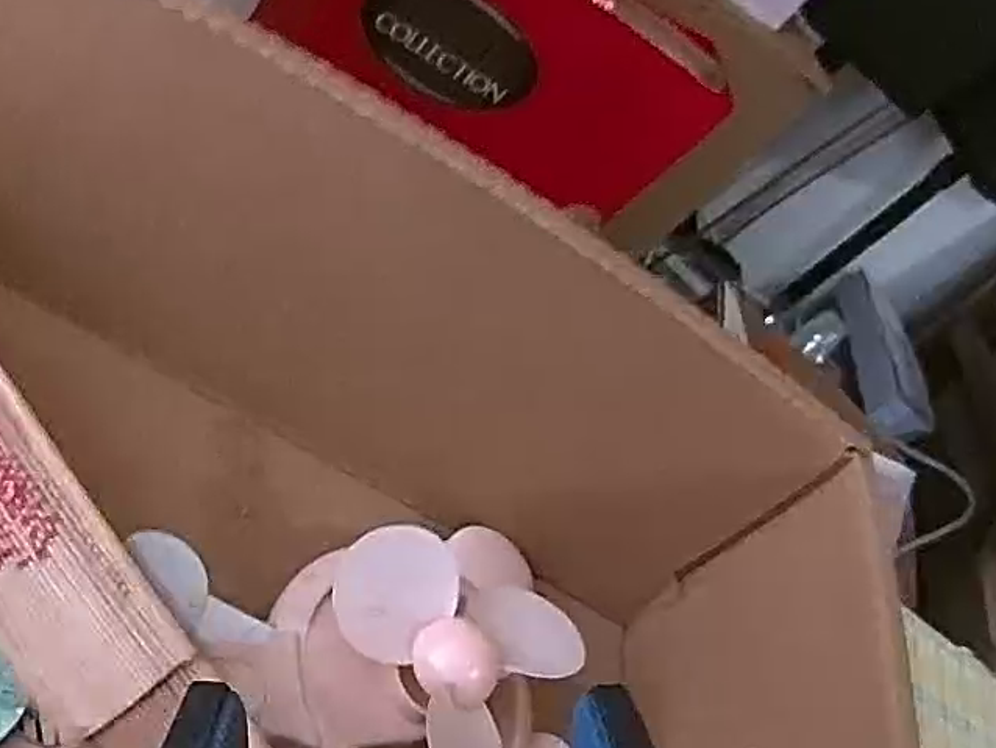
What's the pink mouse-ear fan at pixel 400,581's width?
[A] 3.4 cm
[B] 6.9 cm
[A] 3.4 cm

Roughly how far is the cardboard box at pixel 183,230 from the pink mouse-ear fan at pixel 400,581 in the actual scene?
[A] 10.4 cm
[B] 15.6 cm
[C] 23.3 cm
[A] 10.4 cm

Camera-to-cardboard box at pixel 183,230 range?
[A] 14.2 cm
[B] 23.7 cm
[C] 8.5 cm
[B] 23.7 cm

